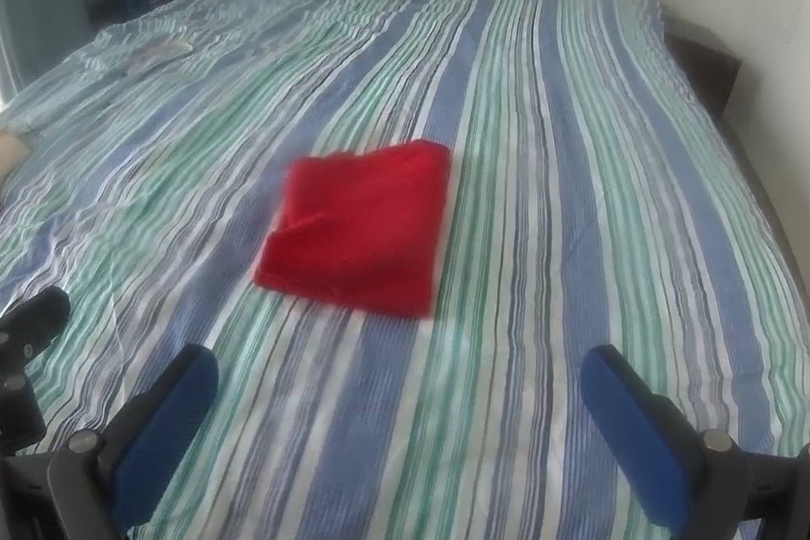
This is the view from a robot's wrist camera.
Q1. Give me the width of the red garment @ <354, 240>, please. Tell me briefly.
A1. From the image, the width of the red garment @ <354, 240> is estimated at 7.3 inches.

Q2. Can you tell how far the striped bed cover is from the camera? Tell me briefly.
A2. The striped bed cover appears at a camera distance of 12.0 inches.

